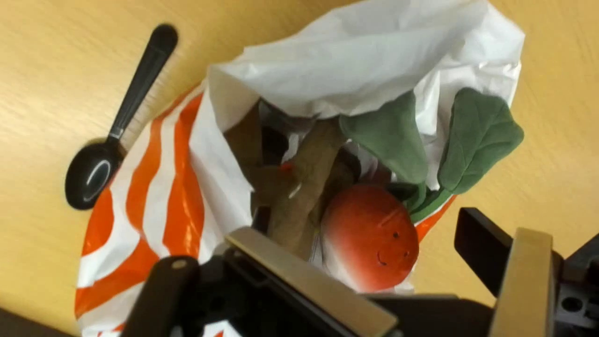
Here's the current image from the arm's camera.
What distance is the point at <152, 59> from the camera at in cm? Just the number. 24.4
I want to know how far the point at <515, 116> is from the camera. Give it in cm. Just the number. 33.6
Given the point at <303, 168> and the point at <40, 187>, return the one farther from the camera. point at <40, 187>
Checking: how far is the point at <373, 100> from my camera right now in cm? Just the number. 18.8
